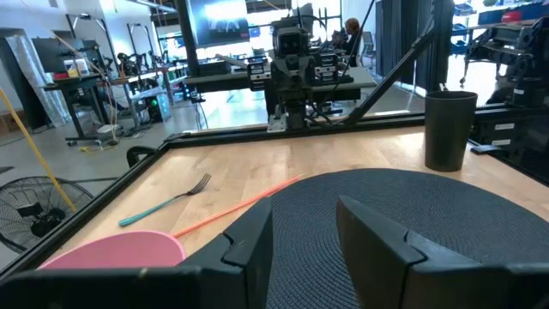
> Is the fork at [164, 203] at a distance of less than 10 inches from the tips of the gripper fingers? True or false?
False
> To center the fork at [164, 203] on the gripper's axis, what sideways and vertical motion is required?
Left: 8.3 inches, down: 7.4 inches
